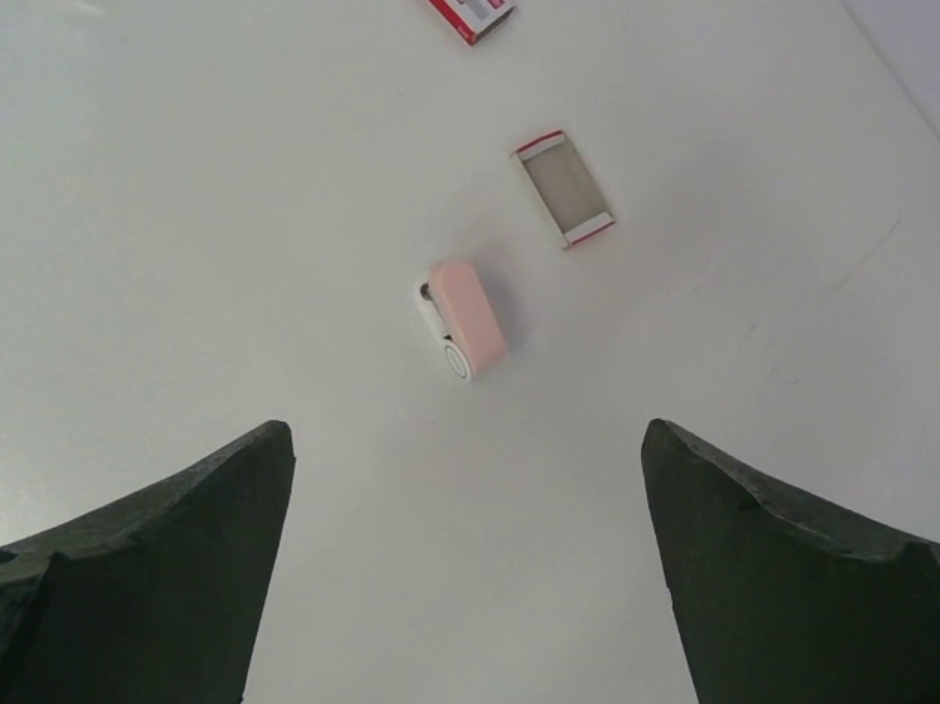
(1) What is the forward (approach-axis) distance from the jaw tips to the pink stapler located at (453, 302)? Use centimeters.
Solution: 15.3 cm
